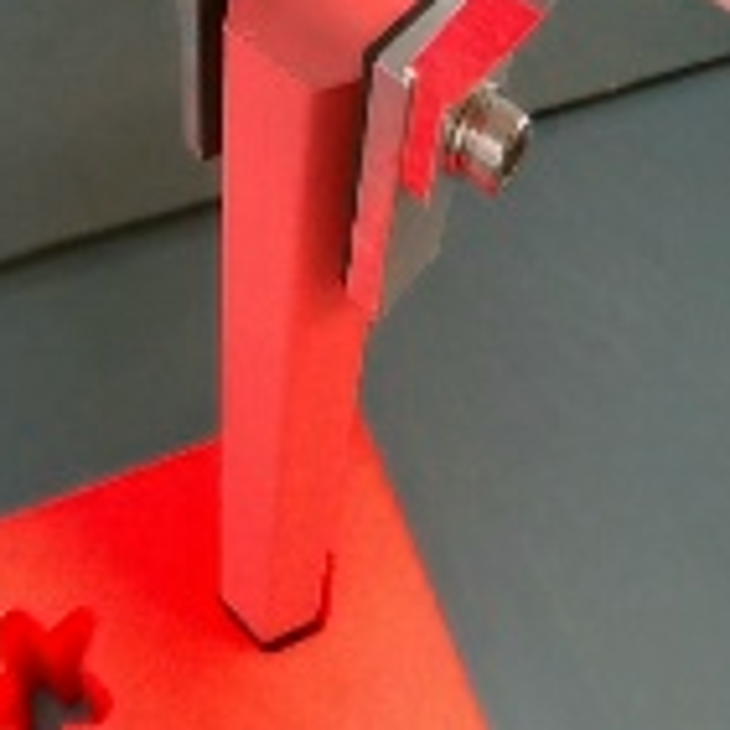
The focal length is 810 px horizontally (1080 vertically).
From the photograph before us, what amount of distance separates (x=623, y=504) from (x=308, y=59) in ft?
0.83

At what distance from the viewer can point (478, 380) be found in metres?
0.35

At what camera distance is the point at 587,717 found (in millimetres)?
294

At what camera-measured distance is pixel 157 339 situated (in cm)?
33.3

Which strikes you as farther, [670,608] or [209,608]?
[670,608]

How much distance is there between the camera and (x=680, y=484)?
0.35 meters

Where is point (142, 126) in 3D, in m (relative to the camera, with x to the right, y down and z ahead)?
(-0.098, -0.079, 0.346)

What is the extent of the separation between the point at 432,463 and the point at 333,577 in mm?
93

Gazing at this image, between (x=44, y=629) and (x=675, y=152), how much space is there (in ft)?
1.18

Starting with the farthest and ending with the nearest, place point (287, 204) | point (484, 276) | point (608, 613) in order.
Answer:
point (484, 276)
point (608, 613)
point (287, 204)

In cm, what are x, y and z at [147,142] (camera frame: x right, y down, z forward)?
(-9.6, -7.4, 34.7)

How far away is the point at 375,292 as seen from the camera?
13.3 centimetres

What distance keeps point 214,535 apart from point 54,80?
6.90 inches

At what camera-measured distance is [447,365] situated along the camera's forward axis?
0.35m

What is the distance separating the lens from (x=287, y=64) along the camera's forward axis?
12.0 centimetres

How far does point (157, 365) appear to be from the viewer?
327 millimetres

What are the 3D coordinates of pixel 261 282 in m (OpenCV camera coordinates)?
(-0.019, -0.011, 0.149)

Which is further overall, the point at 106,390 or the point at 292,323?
the point at 106,390

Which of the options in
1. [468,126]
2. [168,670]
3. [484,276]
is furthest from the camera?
[484,276]

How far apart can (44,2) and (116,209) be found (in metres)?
0.07

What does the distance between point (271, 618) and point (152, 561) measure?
4.2cm

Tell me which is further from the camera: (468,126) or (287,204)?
(287,204)

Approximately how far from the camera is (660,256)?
0.41 metres
